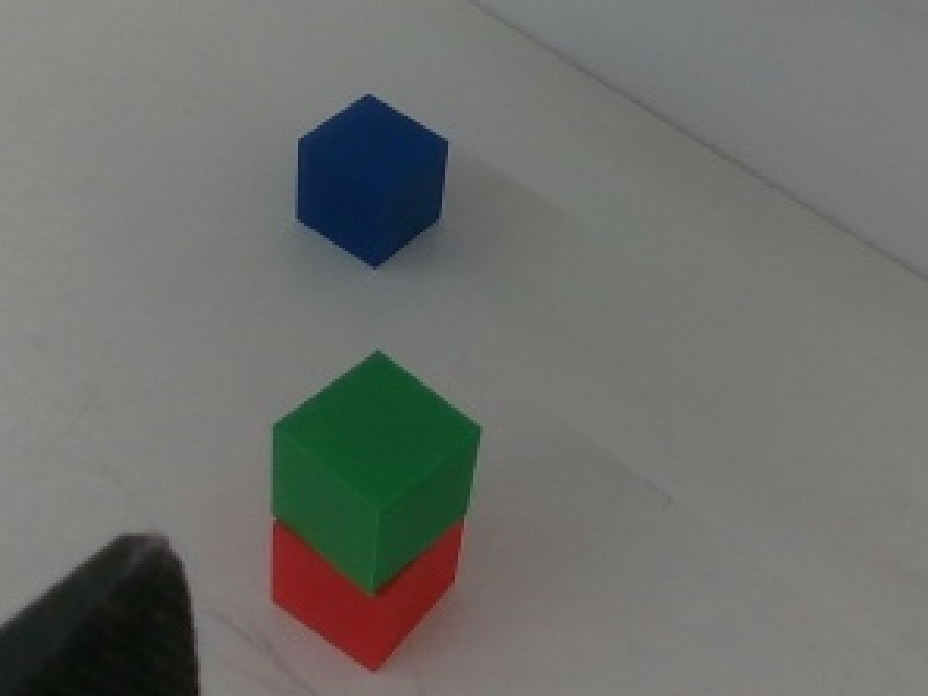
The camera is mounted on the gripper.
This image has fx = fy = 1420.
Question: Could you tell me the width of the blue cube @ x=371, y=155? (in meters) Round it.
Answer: 0.07 meters

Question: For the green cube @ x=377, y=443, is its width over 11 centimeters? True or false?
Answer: False.

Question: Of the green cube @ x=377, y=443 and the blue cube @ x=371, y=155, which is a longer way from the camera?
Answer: The blue cube is further.

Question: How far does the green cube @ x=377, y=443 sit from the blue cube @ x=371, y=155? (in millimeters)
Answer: They're about 207 millimeters apart.

